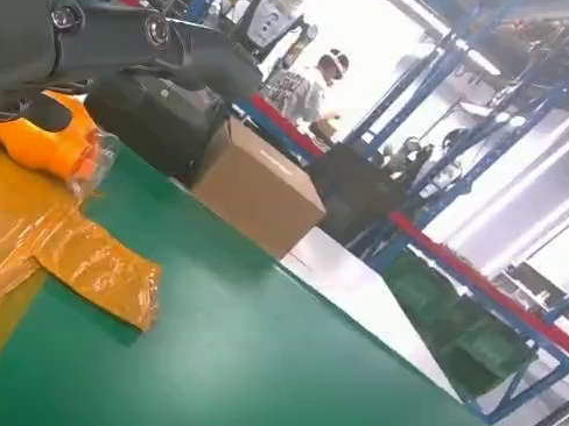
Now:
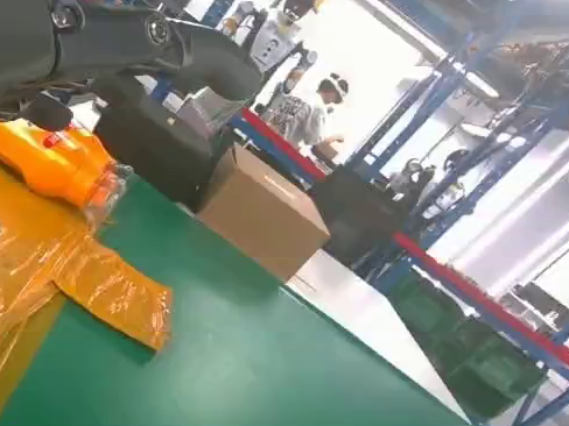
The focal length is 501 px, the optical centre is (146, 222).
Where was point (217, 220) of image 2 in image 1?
[211, 196]
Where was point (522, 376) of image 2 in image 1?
[513, 354]
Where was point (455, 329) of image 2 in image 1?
[448, 308]
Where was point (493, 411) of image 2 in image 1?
[482, 388]
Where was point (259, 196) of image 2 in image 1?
[254, 171]
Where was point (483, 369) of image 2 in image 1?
[474, 348]
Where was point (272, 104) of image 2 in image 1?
[270, 80]
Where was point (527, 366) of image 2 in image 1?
[518, 344]
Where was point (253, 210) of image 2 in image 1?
[248, 185]
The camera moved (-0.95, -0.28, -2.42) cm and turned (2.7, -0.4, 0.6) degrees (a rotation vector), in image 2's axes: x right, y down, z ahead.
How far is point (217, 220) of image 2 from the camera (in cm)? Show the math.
Match in image 1: (211, 196)
Lens distortion: small
With the camera's turn undone = (211, 196) rotated by (-2.7, 0.4, -0.6) degrees = (214, 219)
Disparity in x = 214 − 217 = -3 px, too small to triangulate
Depth ≈ 93.4 cm
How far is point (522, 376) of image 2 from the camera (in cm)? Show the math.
Match in image 1: (513, 354)
Lens distortion: too large to triangulate
Depth ≈ 244.5 cm
